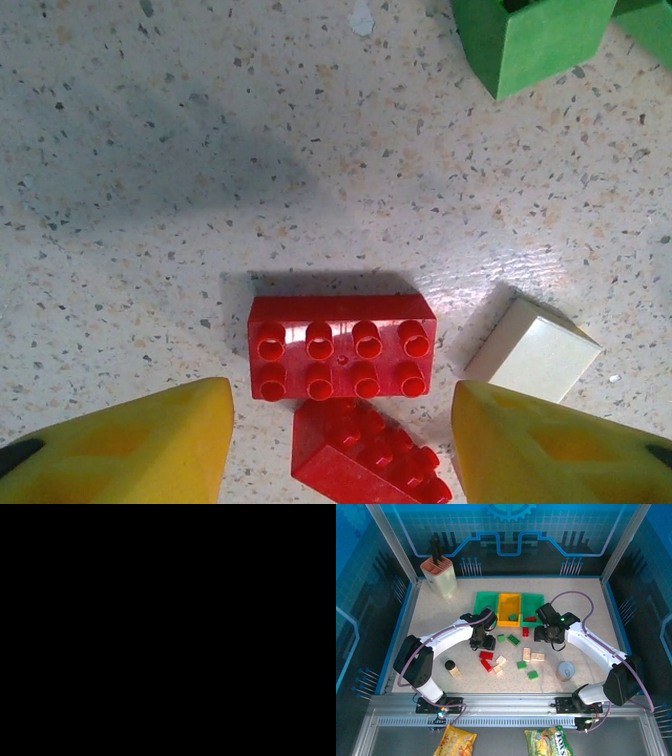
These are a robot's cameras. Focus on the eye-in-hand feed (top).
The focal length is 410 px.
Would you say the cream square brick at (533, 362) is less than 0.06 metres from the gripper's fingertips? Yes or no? no
